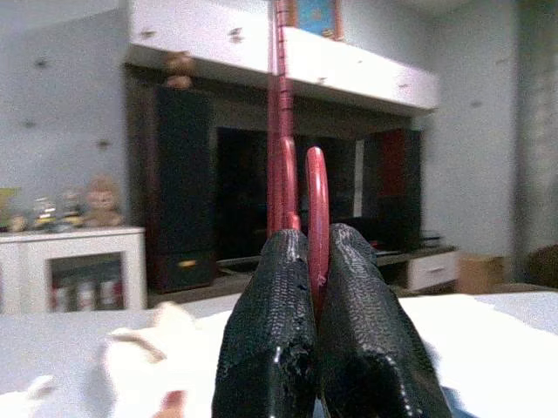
Find the depth of point (339,230). Give it in millimeters. Number only. 91
Could you check which is nearer to the camera, point (343,316) or point (45,273)? point (343,316)
whether point (201,391) is farther from the viewer than point (265,250)
True or false? True.
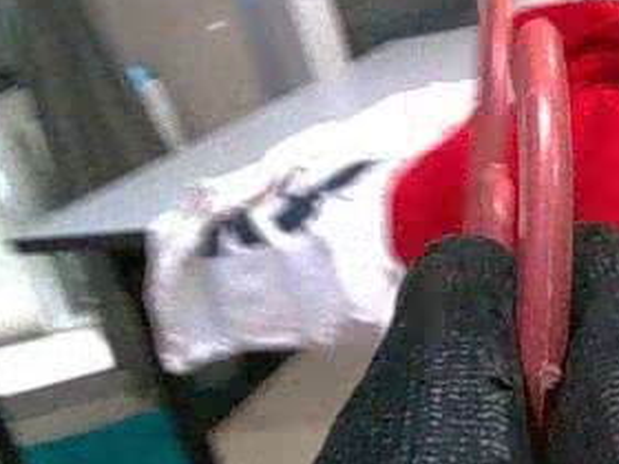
Find the depth of point (396,352). Give it in millimeters. Number only. 71
Could you check which is nearer to the camera, point (332,431) or point (160,281)? point (332,431)
whether point (449,286) is farther from the viewer than point (206,195)
True or false? False.
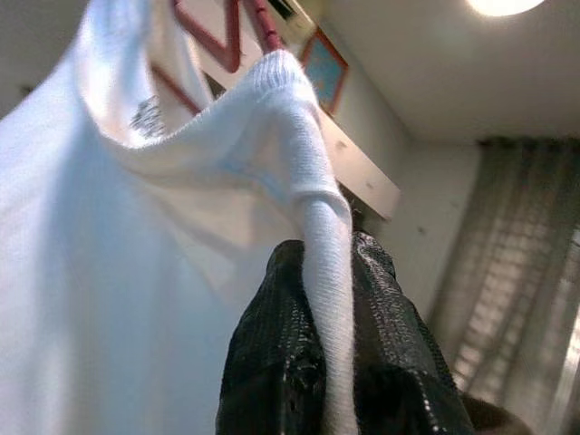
Find the depth of point (422,331). Give it in millimeters. Number only. 62
Could you check which is nearer to the camera, point (343,397) or point (219,233)? point (343,397)
whether point (294,144) is farther from the viewer than point (253,236)
True or false? False.
